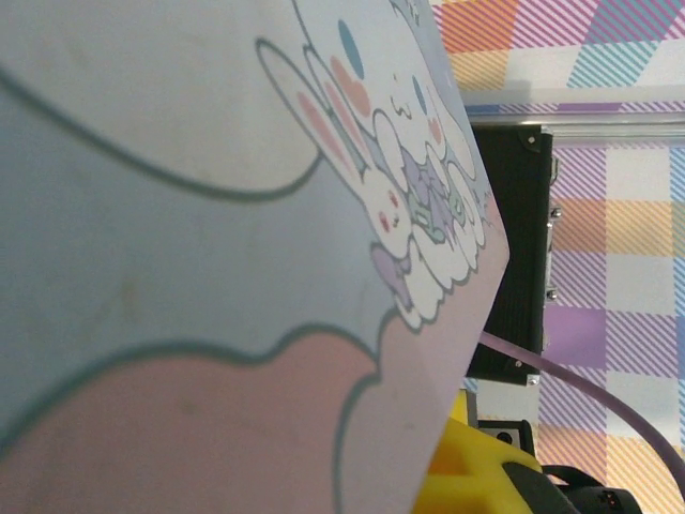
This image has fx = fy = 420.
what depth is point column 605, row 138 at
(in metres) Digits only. 0.67
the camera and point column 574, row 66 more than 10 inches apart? yes
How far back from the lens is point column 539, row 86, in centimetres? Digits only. 62
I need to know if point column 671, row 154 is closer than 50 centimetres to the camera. no
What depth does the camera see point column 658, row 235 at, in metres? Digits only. 0.62
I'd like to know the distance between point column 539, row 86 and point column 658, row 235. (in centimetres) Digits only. 29
